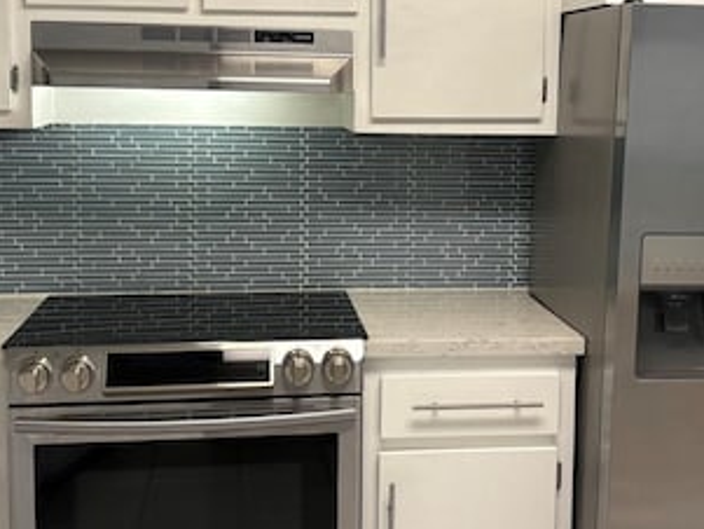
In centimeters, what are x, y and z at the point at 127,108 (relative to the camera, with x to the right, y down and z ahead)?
(-59, -41, 279)

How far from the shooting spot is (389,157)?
2917 mm

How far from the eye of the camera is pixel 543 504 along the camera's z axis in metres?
2.49

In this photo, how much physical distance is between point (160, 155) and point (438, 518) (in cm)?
120

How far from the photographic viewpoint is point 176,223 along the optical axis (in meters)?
2.88

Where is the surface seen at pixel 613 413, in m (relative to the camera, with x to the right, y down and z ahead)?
(0.57, 0.32, 2.29)

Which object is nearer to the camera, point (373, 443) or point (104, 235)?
point (373, 443)

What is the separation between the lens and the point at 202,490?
2.38 m

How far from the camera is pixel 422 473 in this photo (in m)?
2.45

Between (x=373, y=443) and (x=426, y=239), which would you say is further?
(x=426, y=239)

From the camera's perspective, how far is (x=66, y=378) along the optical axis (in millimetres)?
2287

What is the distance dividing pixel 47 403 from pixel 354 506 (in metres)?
0.71

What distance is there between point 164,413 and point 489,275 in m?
1.09

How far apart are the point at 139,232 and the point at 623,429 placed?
4.54ft

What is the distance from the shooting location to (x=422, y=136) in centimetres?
291

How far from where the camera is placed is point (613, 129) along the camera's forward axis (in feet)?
7.32

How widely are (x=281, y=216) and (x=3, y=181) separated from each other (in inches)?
29.2

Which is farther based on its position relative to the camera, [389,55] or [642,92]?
[389,55]

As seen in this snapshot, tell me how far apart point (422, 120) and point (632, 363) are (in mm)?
795

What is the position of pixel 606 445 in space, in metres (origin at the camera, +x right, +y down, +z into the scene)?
(0.56, 0.40, 2.31)

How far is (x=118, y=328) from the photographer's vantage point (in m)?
2.44
